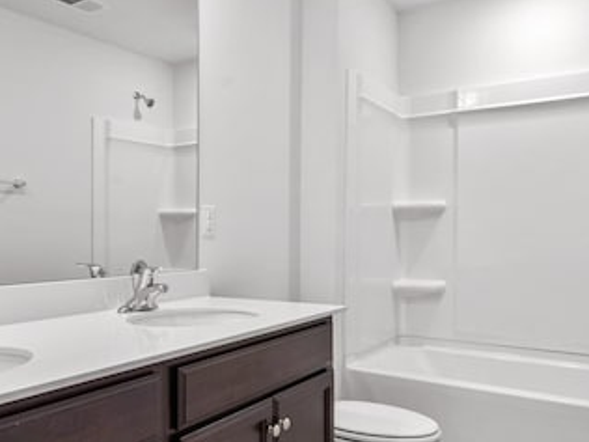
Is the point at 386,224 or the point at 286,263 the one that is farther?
the point at 386,224

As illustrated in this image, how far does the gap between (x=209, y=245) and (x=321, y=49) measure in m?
1.17

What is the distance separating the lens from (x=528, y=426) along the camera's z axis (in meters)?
2.41

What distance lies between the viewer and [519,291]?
124 inches

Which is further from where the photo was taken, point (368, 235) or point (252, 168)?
point (368, 235)

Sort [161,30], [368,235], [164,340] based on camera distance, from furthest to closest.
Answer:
[368,235] → [161,30] → [164,340]

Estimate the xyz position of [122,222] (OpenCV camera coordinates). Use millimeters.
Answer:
(-574, 8, 1822)

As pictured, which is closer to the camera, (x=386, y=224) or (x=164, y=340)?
(x=164, y=340)

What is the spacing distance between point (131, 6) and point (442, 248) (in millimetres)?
2233

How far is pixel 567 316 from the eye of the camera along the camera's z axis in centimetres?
302

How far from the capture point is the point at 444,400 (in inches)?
102

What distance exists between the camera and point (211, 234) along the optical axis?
2193 millimetres

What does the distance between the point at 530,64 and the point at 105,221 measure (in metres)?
2.50

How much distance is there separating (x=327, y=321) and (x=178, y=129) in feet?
2.89

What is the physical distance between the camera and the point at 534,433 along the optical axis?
2393mm

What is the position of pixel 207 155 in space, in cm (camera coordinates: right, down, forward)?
(-34, -25, 218)

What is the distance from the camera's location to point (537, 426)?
2.39m

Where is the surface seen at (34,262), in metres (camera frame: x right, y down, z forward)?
(-0.73, 0.11, 1.51)

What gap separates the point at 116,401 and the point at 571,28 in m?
3.05

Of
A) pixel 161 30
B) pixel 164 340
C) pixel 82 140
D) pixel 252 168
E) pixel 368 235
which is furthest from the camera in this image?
pixel 368 235

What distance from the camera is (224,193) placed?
2.26 meters

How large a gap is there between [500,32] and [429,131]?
24.8 inches

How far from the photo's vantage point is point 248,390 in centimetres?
140
